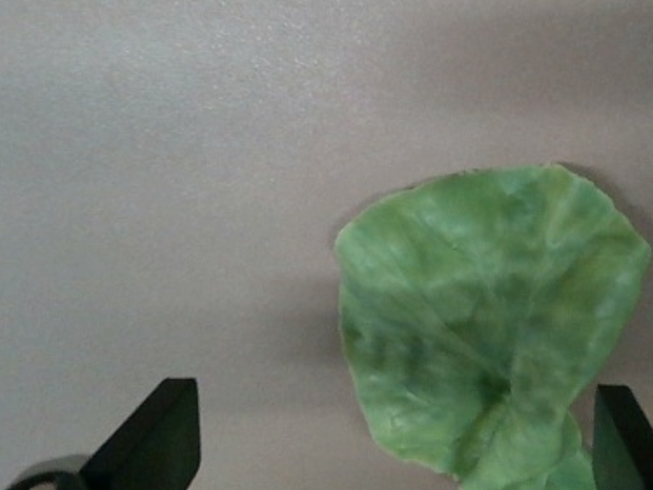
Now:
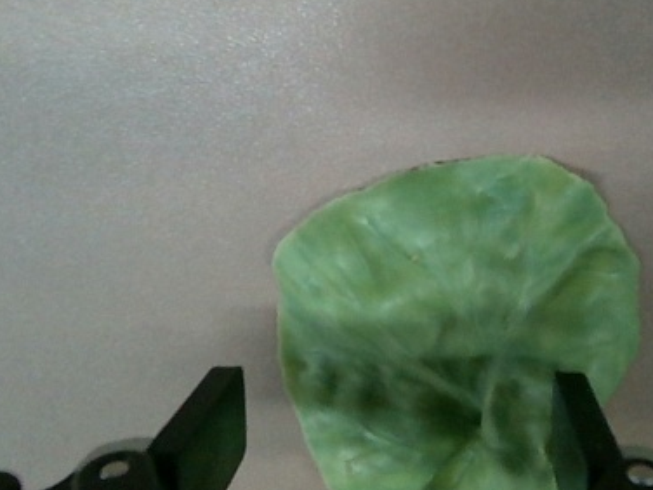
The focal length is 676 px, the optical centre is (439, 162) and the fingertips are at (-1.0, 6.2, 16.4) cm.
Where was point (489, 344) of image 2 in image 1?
[513, 320]
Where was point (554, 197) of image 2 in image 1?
[566, 197]
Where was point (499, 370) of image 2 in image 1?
[522, 343]
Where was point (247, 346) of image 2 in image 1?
[311, 318]
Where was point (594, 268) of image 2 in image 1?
[601, 254]
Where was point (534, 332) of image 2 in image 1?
[550, 310]
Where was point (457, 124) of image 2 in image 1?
[484, 133]
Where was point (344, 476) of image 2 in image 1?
[388, 430]
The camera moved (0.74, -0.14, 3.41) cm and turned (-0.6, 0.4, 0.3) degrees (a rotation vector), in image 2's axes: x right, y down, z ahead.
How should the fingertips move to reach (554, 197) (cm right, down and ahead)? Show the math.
In image 1: (566, 197)
Lens distortion: small, but the point shifts too little to triangulate reliably
Depth by eye ~ 16.3 cm
Right of the camera = (x - centre x) * depth / focal length = (554 - 439) * 16.3 / 676 = 2.8 cm
Down from the camera = (y - centre y) * depth / focal length = (197 - 162) * 16.3 / 676 = 0.8 cm
Offset = (right, down, depth) - fingertips = (2.8, 0.8, 16.3) - (-1.0, 6.2, 16.4) = (3.8, -5.4, -0.1) cm
Is that point where the fingertips would close? no
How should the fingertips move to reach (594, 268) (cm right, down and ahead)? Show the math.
In image 1: (601, 254)
Lens distortion: small
Corrected for the turn = (601, 254) rotated by (0.6, -0.4, -0.3) degrees = (596, 246)
Parallax in y = 246 - 268 = -22 px
Pixels from centre = 246 - 162 = 84 px
Depth = (focal length * move down - pixels from centre * move ahead) / parallax = (676 * (-0.14) - 84 * 3.41) / (-22) = (-94.64 - 286.44) / (-22) = -381.08 / (-22) = 17.3 cm
Right of the camera = (x - centre x) * depth / focal length = (594 - 439) * 17.3 / 676 = 4.0 cm
Down from the camera = (y - centre y) * depth / focal length = (268 - 162) * 17.3 / 676 = 2.7 cm
Offset = (right, down, depth) - fingertips = (4.0, 2.7, 17.3) - (-1.0, 6.2, 16.4) = (5.0, -3.5, 0.9) cm
Is that point where the fingertips would close? no
